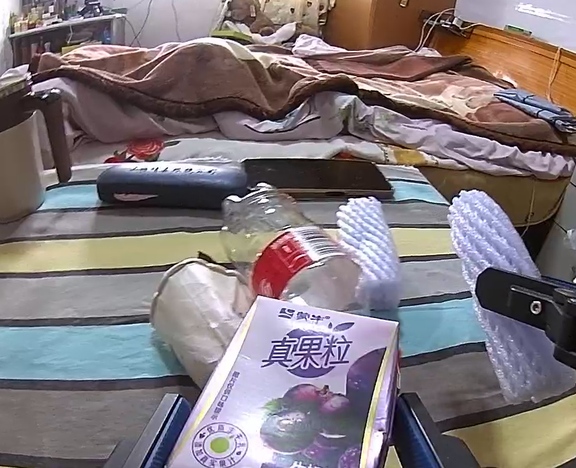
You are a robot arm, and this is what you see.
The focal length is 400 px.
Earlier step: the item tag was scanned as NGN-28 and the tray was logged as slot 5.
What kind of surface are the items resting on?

A striped cloth

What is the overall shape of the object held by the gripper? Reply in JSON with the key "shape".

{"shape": "rectangular box"}

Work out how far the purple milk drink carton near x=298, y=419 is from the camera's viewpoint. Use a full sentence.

The depth of the purple milk drink carton near x=298, y=419 is 93 mm.

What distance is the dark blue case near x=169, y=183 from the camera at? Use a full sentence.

The depth of the dark blue case near x=169, y=183 is 352 mm.

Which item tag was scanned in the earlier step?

NGN-28

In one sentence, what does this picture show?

A gripper holds a drink carton over a striped cloth with an empty plastic bottle, a crumpled paper-like cup, foam netting, a dark case and a phone, with a rumpled bed behind.

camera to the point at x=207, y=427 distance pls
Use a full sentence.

Seen from the camera, the point at x=207, y=427 lies at a depth of 91 mm.

